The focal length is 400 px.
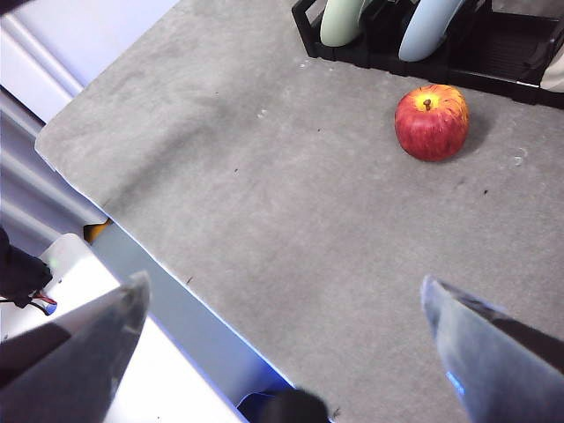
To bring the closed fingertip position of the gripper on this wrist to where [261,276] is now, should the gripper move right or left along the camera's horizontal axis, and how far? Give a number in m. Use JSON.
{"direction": "left", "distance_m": 0.030}

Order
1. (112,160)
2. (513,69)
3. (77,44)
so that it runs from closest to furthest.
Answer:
(513,69) < (112,160) < (77,44)

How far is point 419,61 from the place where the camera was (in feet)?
1.572

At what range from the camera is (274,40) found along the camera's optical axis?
659 millimetres

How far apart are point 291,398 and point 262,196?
14.06 inches

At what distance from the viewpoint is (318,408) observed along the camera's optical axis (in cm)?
12.5

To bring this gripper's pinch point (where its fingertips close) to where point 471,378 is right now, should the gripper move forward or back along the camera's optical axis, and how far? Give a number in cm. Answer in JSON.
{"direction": "back", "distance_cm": 2.7}

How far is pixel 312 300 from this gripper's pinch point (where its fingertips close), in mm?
267

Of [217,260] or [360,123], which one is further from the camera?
[360,123]

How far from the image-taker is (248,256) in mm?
446

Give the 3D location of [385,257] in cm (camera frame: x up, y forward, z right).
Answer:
(-4.7, 38.9, 9.4)

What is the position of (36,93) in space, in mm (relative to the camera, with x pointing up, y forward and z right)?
(386, 1323, -838)

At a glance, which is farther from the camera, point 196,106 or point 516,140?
point 196,106

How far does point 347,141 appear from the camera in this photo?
0.485 meters

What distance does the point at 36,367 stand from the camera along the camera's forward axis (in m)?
0.078

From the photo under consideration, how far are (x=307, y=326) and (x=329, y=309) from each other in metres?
0.026

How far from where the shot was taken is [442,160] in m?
0.423

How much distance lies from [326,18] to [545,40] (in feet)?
0.823

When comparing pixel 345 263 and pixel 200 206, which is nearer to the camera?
pixel 345 263

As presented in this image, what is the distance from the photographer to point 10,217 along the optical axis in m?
1.351

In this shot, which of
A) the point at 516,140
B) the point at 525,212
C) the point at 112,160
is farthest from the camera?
the point at 112,160

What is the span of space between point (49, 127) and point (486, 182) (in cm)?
76.3

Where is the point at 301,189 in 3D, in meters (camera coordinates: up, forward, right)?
(0.024, 0.469, 0.015)

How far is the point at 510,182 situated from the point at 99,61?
1364 mm

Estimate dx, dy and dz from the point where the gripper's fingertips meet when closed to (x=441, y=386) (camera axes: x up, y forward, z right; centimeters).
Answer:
(-11.4, 18.2, 12.0)

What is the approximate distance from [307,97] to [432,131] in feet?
0.719

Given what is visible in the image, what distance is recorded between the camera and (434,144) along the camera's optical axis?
0.391m
